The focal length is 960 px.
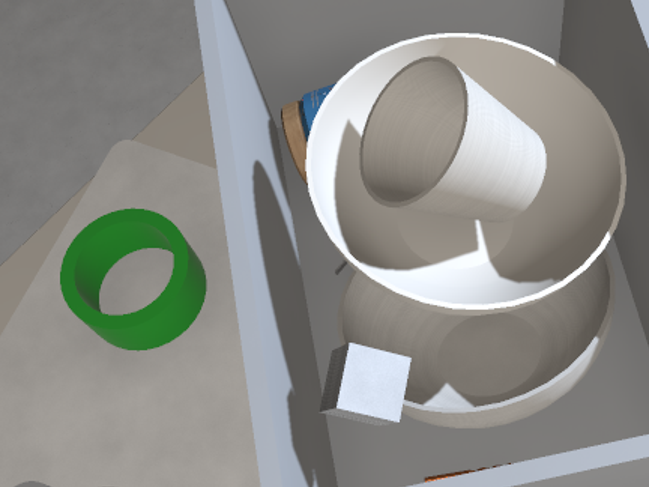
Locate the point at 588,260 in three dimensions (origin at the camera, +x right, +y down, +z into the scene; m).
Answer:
(0.145, 0.009, 0.520)

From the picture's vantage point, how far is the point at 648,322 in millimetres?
662

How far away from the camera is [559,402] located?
2.198 ft

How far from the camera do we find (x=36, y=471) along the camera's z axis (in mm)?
718

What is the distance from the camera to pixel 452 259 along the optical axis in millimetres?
595

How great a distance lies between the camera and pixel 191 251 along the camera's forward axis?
28.97 inches

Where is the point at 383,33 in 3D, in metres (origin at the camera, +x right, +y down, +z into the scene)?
(0.045, -0.156, 0.720)

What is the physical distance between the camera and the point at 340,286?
737mm

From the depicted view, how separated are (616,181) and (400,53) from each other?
0.502 ft

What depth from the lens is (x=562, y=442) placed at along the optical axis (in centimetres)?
65.7

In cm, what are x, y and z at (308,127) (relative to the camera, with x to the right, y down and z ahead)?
(-1.1, -8.6, 71.9)

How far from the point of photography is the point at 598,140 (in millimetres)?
572

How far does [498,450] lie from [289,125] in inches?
11.18

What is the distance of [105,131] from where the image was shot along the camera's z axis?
5.489 feet

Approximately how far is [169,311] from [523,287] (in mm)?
276
